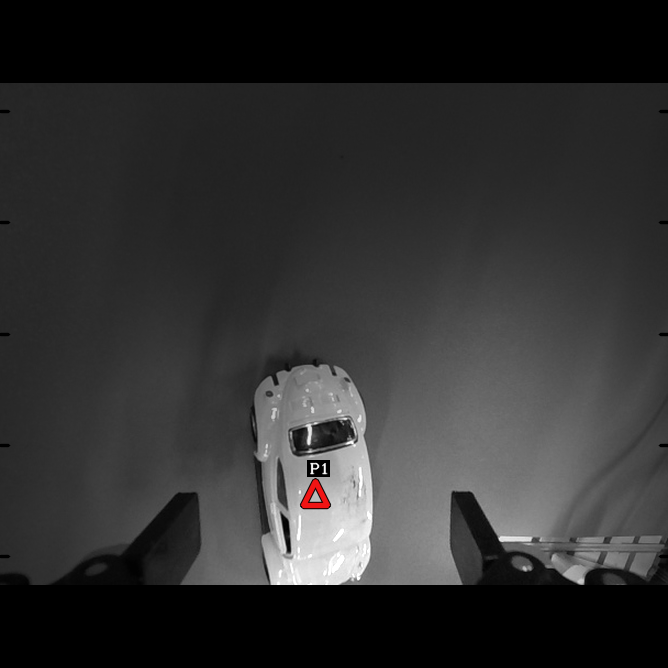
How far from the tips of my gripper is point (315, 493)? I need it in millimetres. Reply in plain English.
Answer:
It's 9 mm.
